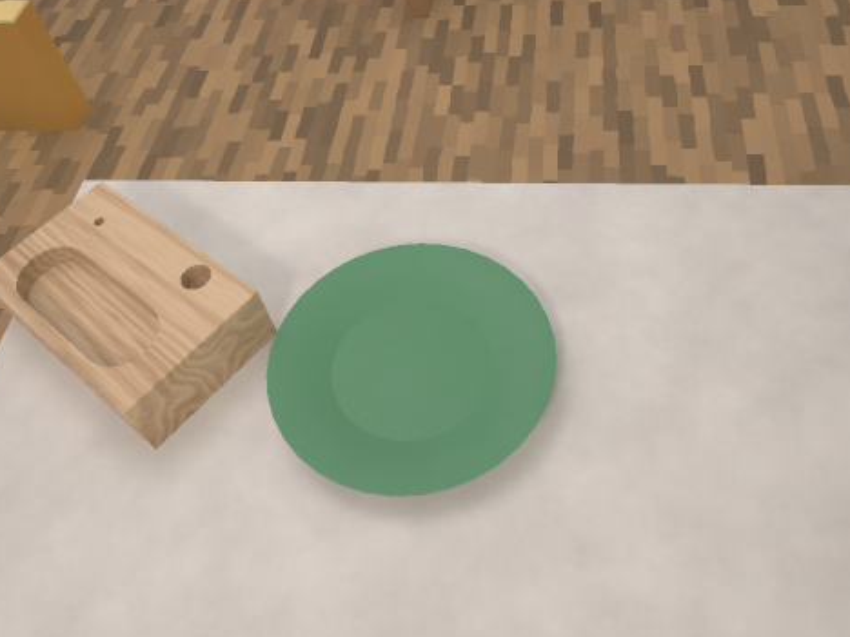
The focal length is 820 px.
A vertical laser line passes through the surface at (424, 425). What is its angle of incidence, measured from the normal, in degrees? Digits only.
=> 0
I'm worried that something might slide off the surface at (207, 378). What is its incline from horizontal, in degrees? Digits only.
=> 90
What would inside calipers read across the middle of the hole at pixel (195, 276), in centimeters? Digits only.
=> 2
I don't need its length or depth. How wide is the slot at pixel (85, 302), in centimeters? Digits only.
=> 5
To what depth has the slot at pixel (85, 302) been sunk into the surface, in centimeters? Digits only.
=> 2
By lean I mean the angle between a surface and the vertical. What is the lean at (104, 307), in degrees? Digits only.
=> 90
